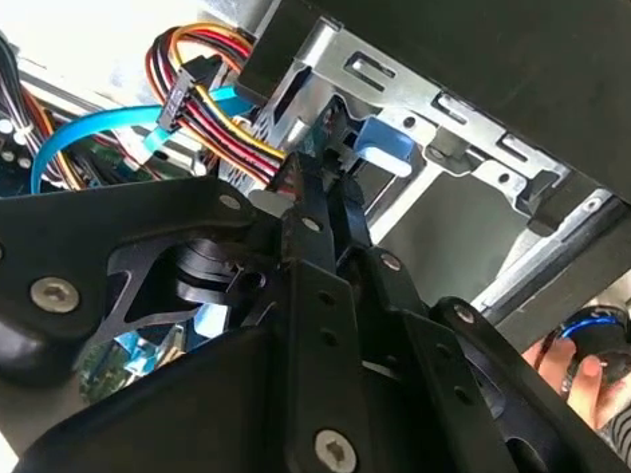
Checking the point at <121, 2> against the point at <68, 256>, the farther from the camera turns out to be the point at <121, 2>.
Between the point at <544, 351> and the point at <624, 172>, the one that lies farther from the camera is the point at <544, 351>.
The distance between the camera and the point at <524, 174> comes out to 156 mm.
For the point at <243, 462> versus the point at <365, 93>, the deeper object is the point at <365, 93>.
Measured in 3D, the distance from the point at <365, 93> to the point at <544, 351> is 364 mm.
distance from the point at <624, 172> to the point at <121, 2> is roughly 242 mm
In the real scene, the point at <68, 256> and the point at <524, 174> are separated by 126 mm, point to point.
